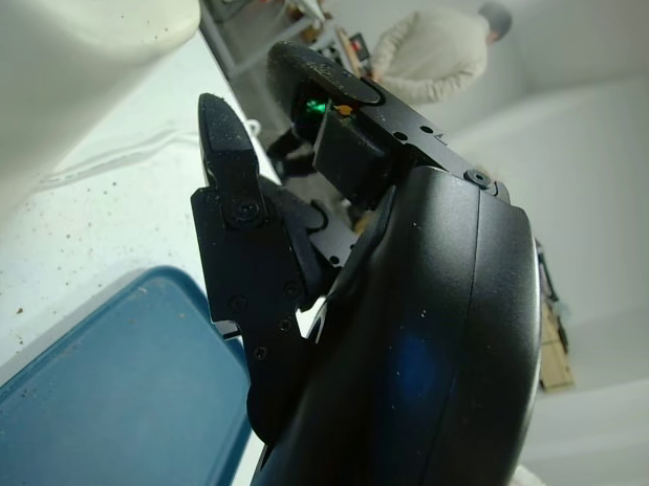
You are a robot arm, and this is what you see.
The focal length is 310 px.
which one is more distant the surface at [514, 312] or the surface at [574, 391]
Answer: The surface at [574, 391].
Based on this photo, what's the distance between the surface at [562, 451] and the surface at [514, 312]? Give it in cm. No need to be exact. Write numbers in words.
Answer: Three hundred fifty-seven centimetres.
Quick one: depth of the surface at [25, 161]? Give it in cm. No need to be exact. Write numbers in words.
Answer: Thirteen centimetres.
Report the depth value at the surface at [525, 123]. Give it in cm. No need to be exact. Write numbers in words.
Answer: Two hundred seventy-three centimetres.
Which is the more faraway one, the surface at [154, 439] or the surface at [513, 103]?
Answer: The surface at [513, 103].
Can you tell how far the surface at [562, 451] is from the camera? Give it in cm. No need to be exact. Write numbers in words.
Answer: Two hundred fifty-seven centimetres.
